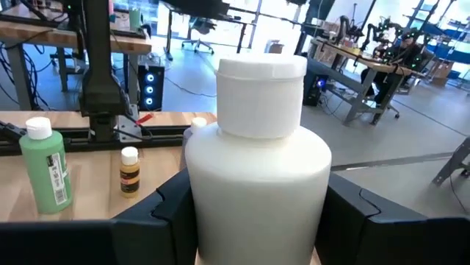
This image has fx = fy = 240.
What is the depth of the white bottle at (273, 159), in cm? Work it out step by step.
Real size ≈ 4.3 cm
Edges: (186, 159), (331, 159)
Size in the image = 331 − 186 = 145 px
Distance = focal length × real size ÷ size in the image = 240 × 4.3 ÷ 145 = 7.1 cm
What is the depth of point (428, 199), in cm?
209.5
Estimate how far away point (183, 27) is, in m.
4.769
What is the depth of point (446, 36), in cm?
475.2
